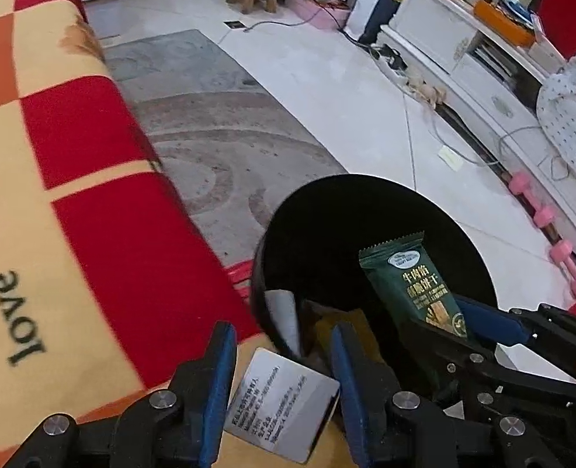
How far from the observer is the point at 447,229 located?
319 millimetres

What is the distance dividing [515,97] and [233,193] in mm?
1264

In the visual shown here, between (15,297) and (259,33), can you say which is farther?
(259,33)

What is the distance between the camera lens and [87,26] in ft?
1.248

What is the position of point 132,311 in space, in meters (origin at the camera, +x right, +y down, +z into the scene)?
(-0.089, 0.044, 0.190)

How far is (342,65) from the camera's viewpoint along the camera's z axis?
1.596 meters

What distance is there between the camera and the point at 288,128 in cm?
124.7

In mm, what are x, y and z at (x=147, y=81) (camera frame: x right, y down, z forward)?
(-538, -592, 1228)

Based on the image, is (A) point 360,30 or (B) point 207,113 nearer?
(B) point 207,113

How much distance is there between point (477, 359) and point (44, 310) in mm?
246

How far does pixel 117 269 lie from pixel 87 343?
49 mm

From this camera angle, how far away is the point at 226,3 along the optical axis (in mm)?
1736

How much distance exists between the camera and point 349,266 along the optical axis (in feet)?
1.184

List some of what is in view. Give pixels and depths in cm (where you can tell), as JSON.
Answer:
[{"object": "small white printed box", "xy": [283, 406], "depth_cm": 10.3}, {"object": "white TV cabinet", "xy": [479, 63], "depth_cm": 133.0}, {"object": "packet", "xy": [411, 286]}, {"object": "grey rug", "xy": [194, 128], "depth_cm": 113.5}]

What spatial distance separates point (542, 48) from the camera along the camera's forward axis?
1.047 meters

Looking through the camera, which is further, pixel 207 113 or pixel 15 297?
pixel 207 113

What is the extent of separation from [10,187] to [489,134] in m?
1.706

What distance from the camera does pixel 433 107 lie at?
61.20 inches
